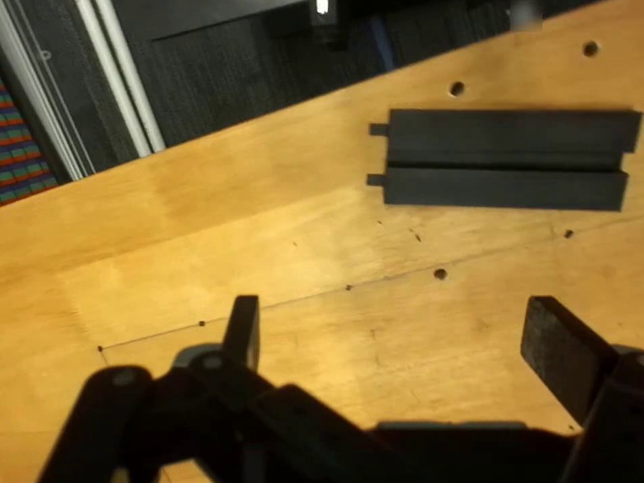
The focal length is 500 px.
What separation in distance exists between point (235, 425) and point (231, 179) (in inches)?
11.52

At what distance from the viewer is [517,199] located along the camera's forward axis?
1.130 feet

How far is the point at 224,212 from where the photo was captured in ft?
1.250

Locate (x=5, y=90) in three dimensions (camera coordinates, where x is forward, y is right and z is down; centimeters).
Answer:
(119.4, -78.2, -37.4)

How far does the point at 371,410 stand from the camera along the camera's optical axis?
420mm

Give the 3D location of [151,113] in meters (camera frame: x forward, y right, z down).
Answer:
(1.298, -0.451, -0.338)

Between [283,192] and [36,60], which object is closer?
[283,192]

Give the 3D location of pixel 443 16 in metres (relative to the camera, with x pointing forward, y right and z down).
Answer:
(1.128, 0.270, -0.504)

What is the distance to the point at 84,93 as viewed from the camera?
1.306 metres

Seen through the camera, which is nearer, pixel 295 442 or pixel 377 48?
pixel 295 442

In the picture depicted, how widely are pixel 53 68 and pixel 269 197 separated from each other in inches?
48.12

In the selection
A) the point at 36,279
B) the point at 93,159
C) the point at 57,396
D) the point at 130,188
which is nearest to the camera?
the point at 130,188

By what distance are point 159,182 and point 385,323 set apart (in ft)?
0.683

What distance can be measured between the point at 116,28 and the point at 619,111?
1.248m

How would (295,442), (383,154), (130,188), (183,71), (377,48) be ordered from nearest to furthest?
(295,442) → (383,154) → (130,188) → (377,48) → (183,71)

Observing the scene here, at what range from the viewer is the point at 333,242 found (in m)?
0.377

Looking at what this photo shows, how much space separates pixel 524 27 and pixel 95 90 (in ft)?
4.111

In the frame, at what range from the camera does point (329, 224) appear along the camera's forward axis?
0.373 metres

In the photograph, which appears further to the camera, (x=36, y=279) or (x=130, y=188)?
(x=36, y=279)

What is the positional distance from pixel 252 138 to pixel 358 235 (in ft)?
0.347

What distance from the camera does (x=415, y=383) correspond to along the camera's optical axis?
0.407m

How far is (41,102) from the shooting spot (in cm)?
128.3

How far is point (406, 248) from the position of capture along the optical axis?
1.219 ft
